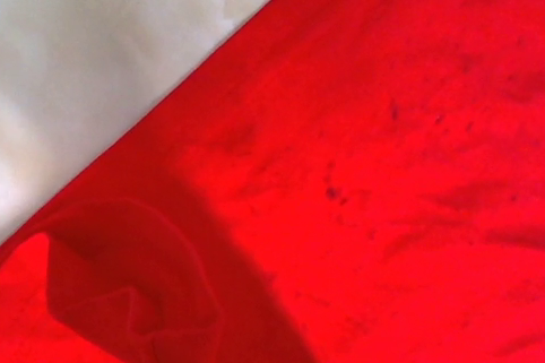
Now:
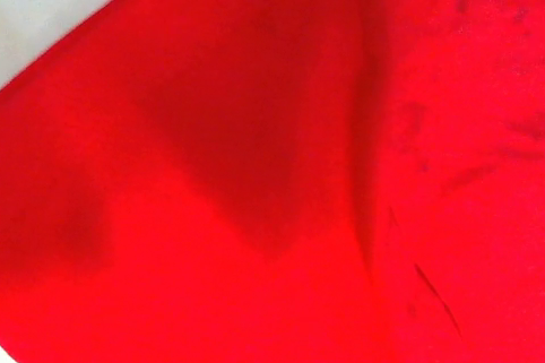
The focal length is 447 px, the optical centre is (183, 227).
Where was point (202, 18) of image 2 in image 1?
[193, 141]
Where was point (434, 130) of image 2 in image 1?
[378, 207]
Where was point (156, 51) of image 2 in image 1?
[158, 168]
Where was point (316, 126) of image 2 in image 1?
[284, 212]
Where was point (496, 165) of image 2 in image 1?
[428, 229]
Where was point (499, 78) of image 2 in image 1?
[427, 164]
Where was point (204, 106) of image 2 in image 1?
[196, 206]
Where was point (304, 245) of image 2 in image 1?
[278, 302]
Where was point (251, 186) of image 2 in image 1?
[235, 261]
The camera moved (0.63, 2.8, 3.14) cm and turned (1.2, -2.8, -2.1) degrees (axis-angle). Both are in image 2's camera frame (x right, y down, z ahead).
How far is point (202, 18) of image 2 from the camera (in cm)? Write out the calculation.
Match in image 1: (193, 141)
Lens distortion: small
Without the rotation = (193, 141) rotated by (-1.2, 2.8, 2.1) degrees = (218, 151)
Parallax in y = 151 - 18 = 133 px
Pixels from centre = 151 - 227 = -76 px
Depth = (focal length · move down - pixels from centre · move ahead) / parallax = (447 · 2.8 - (-76) · 3.14) / 133 = (1251.6 - (-238.64)) / 133 = 1490.24 / 133 = 11.2 cm
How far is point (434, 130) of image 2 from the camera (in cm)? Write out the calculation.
Match in image 1: (378, 207)
Lens distortion: small
Without the rotation = (378, 207) rotated by (-1.2, 2.8, 2.1) degrees = (405, 224)
Parallax in y = 224 - 130 = 94 px
Pixels from centre = 224 - 227 = -3 px
Depth = (focal length · move down - pixels from centre · move ahead) / parallax = (447 · 2.8 - (-3) · 3.14) / 94 = (1251.6 - (-9.42)) / 94 = 1261.02 / 94 = 13.4 cm
